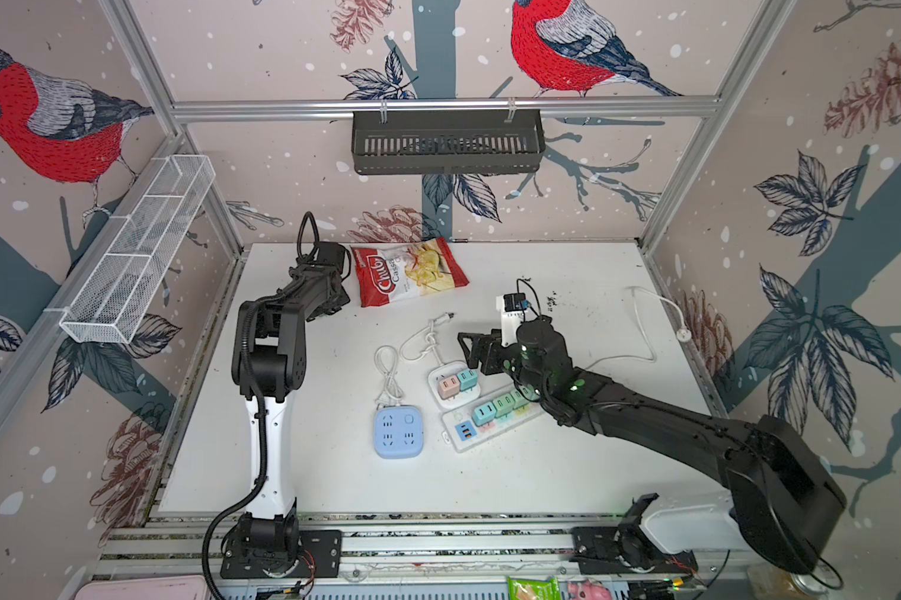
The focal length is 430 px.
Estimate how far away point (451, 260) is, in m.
1.186
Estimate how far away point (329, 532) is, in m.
0.768
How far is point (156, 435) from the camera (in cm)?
91.8
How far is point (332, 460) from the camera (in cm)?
87.4
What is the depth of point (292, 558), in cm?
67.7
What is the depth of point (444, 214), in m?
1.208
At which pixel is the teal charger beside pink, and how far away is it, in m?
(467, 379), 0.886 m
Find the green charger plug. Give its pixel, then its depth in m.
(501, 406), 0.849 m
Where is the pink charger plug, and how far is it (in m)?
(448, 388), 0.875 m
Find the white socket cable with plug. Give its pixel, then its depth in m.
(447, 316), 1.046 m
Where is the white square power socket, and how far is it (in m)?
(462, 399), 0.903 m
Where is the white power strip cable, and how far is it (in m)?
(683, 334), 1.017 m
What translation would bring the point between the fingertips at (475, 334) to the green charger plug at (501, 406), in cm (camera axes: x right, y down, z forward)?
5.3, 14.0, 0.2
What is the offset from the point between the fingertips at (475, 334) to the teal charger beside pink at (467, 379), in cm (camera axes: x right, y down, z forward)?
-1.1, 9.6, 3.9
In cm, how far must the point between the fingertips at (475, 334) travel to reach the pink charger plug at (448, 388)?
12.7
